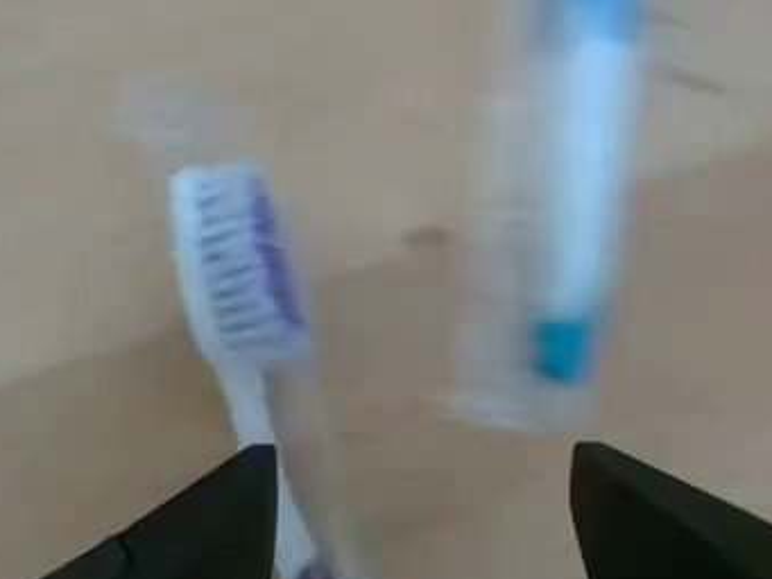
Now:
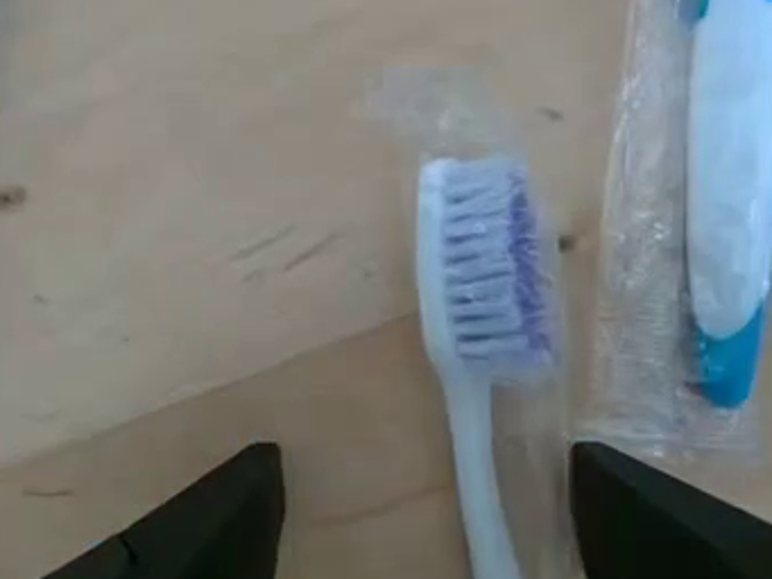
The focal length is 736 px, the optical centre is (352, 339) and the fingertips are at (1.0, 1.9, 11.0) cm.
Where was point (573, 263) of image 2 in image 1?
[446, 255]
